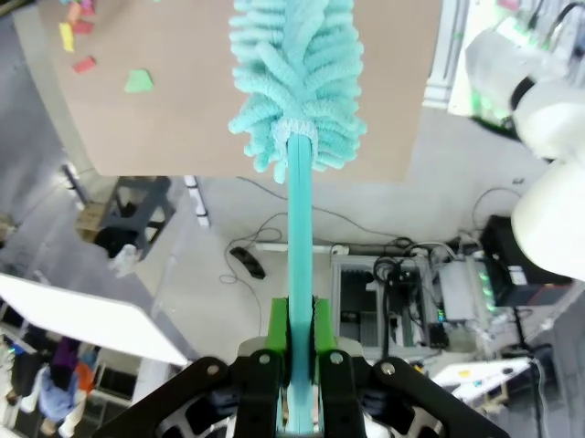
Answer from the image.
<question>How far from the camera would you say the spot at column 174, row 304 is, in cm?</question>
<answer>Approx. 303.2 cm</answer>
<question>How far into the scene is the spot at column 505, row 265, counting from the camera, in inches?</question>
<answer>Approx. 59.0 in</answer>
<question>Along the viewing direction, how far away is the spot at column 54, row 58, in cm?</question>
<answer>Approx. 40.1 cm</answer>
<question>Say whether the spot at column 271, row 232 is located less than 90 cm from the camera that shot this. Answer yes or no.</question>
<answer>No</answer>
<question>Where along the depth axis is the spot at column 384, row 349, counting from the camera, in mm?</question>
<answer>Approx. 1519 mm</answer>
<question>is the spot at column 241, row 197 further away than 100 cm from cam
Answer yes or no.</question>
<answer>Yes</answer>
